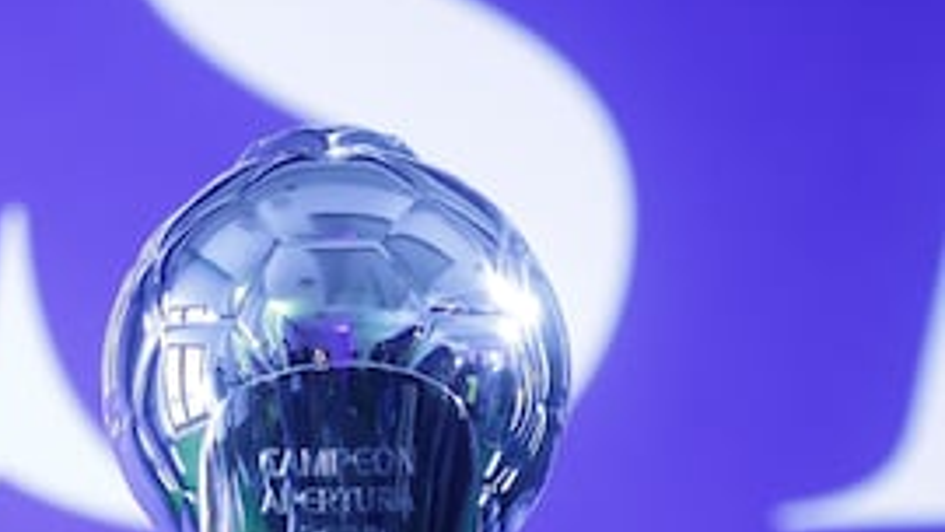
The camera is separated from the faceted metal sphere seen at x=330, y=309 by 2.12m.
